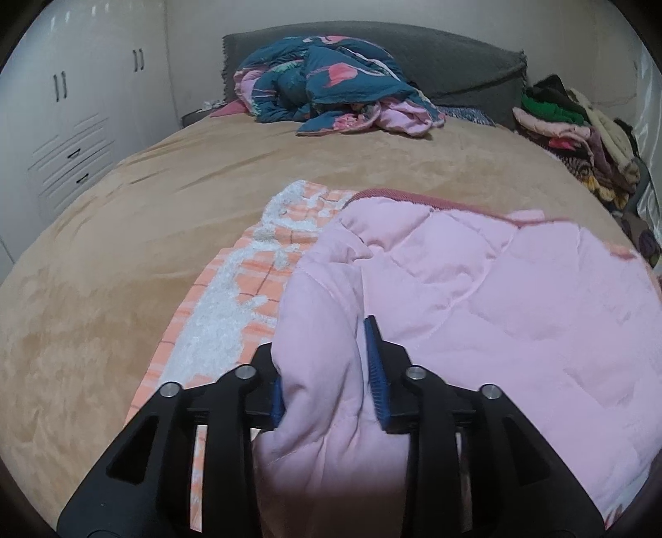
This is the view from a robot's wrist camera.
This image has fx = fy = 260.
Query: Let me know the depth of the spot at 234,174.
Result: It's 20.1 in away.
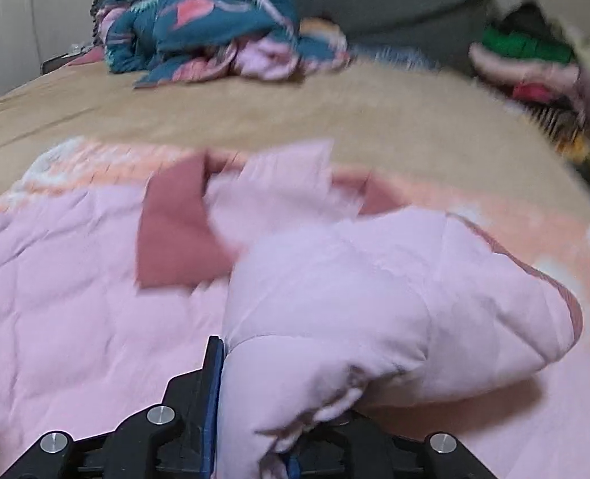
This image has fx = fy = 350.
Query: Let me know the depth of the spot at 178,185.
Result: It's 11.7 in away.
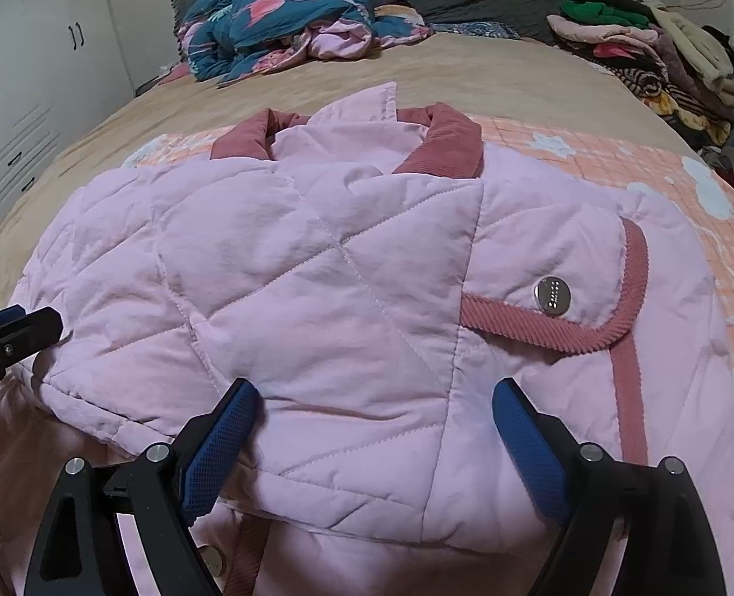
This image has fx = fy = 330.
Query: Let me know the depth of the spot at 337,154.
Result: It's 10.4 in away.
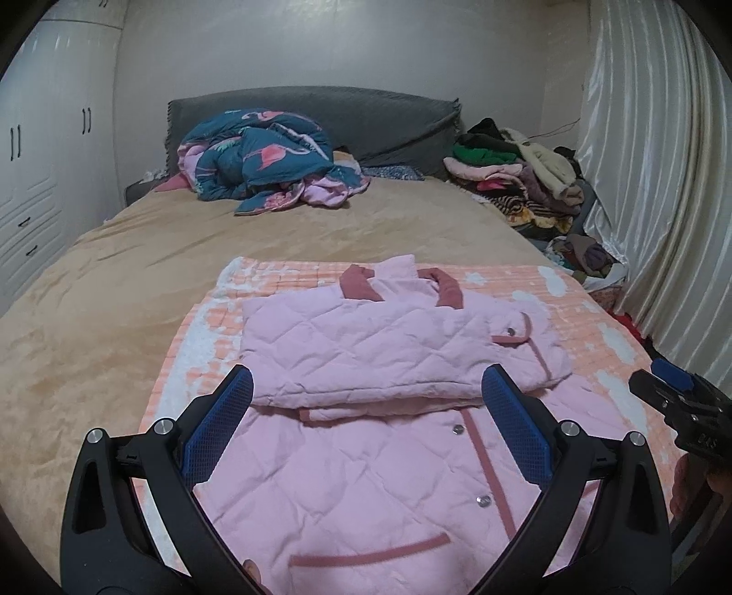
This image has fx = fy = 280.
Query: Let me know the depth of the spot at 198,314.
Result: It's 17.7 in away.
